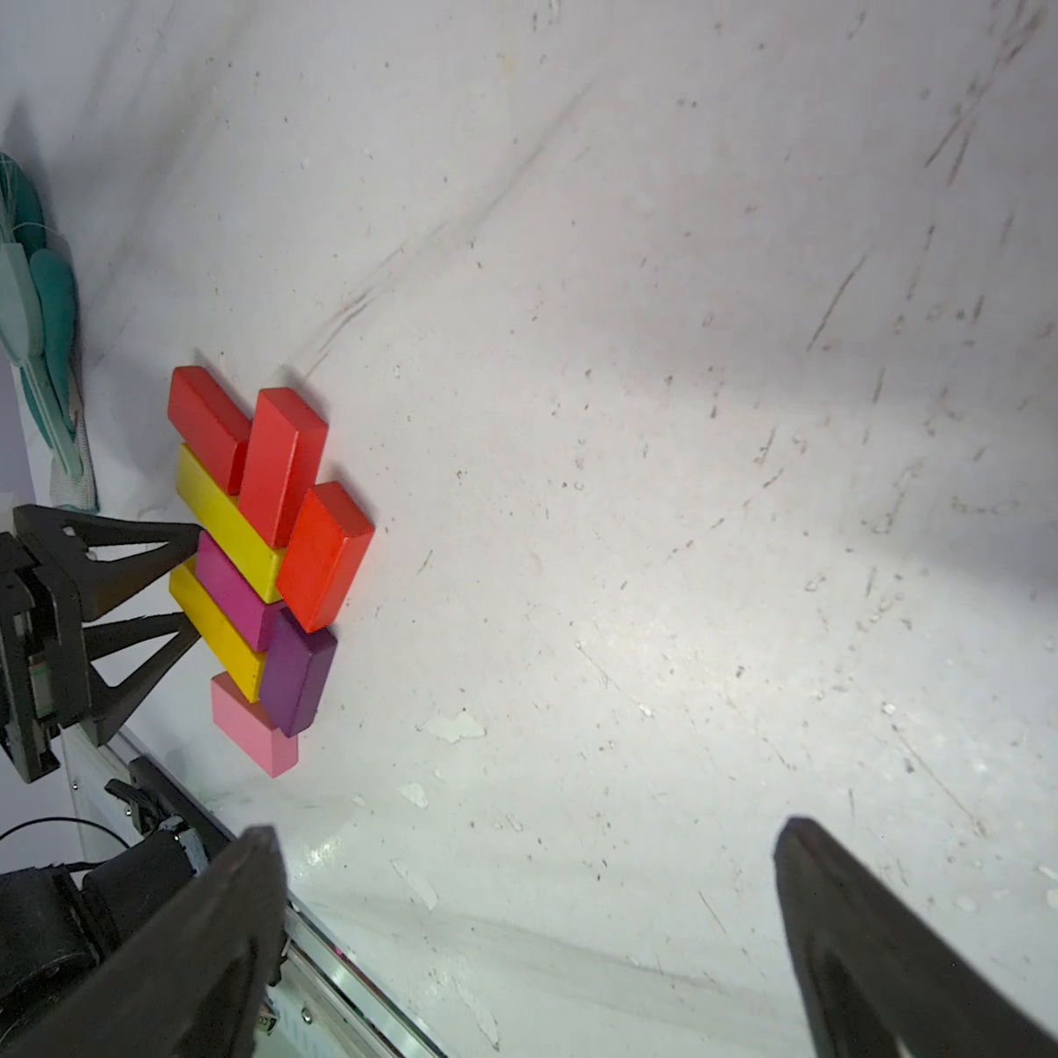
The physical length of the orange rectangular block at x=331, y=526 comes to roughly 2.4 inches.
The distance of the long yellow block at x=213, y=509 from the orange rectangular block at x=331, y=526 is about 3.7 inches.
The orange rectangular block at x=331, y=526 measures 1.3 inches across.
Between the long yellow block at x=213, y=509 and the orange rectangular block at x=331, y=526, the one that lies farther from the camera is the long yellow block.
